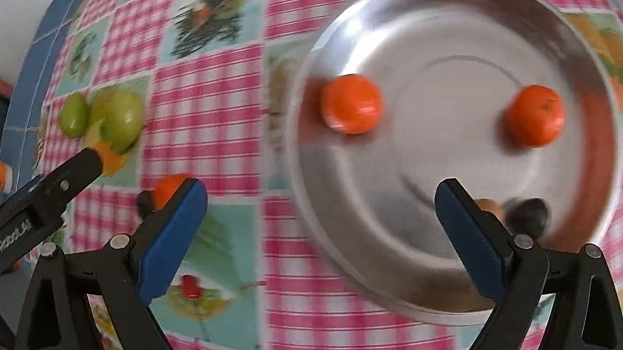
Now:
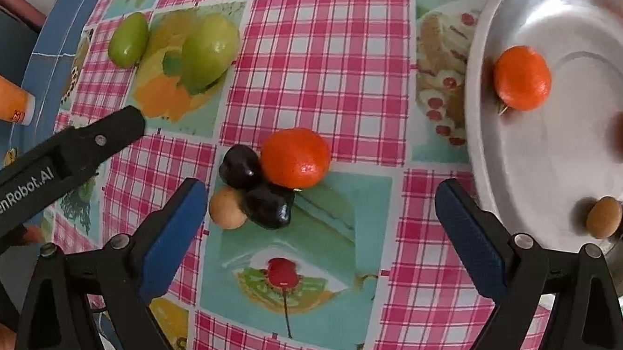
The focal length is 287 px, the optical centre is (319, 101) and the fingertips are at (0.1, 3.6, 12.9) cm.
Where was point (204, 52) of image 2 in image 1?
[120, 123]
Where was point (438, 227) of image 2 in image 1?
[299, 243]
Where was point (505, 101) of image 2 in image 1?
[336, 129]
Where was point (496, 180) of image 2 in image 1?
[335, 201]
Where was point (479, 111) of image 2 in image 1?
[294, 145]
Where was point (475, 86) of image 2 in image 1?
[291, 123]
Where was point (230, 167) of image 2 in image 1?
[141, 207]
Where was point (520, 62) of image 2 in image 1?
[339, 92]
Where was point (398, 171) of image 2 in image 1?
[256, 199]
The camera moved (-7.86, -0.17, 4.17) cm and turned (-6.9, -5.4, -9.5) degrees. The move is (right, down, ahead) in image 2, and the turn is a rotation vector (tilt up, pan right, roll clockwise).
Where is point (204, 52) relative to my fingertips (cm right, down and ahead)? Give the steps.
Same point in image 1: (120, 123)
Lens distortion: too large to triangulate
Depth ≈ 18.1 cm
Right of the camera ≈ -7.7 cm
Down from the camera ≈ -3.3 cm
From the fingertips = (right, down, depth) - fingertips = (-7.7, -3.3, 18.1) - (0.1, 3.6, 12.9) = (-7.8, -6.9, 5.2) cm
Is that point where the fingertips would close? no
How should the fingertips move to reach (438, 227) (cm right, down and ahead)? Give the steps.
Same point in image 1: (299, 243)
Lens distortion: too large to triangulate
Depth ≈ 14.0 cm
Right of the camera ≈ 6.7 cm
Down from the camera ≈ 7.1 cm
From the fingertips = (right, down, depth) - fingertips = (6.7, 7.1, 14.0) - (0.1, 3.6, 12.9) = (6.6, 3.5, 1.1) cm
Is that point where the fingertips would close? no
